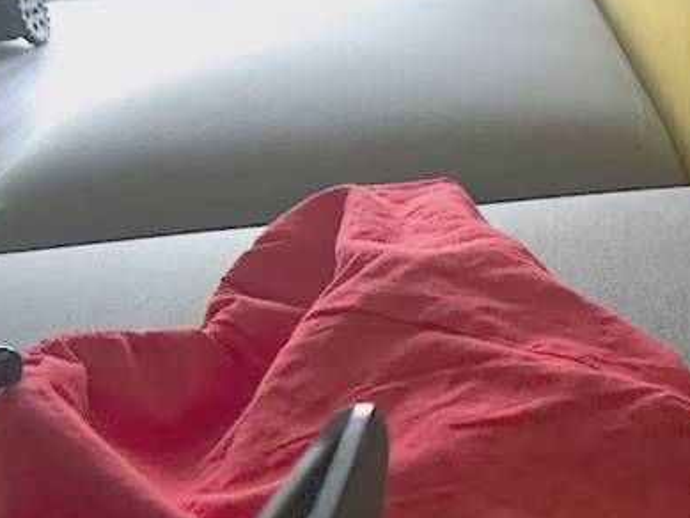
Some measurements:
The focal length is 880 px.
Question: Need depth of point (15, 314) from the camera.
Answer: The camera is 432 millimetres from point (15, 314).

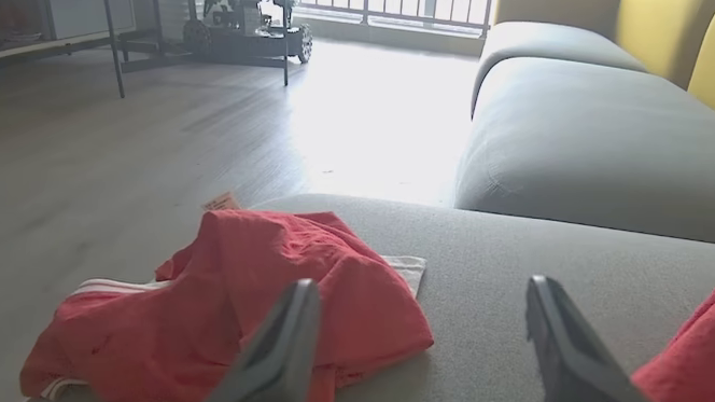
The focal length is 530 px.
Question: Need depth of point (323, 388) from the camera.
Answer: The camera is 276 millimetres from point (323, 388).

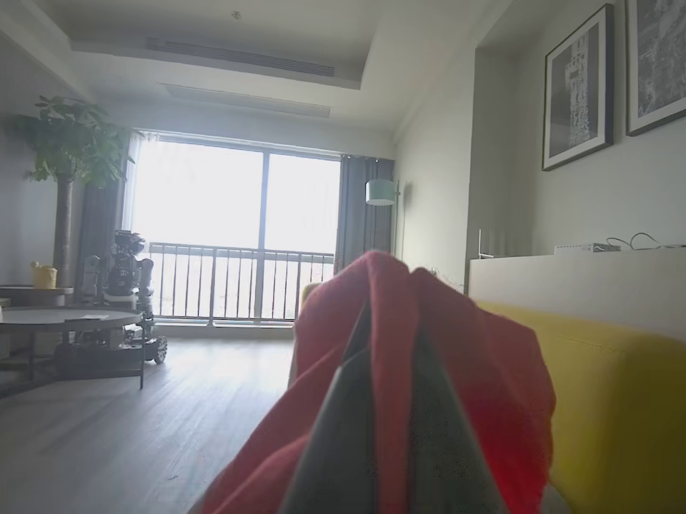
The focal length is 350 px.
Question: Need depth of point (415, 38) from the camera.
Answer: The camera is 2171 millimetres from point (415, 38).

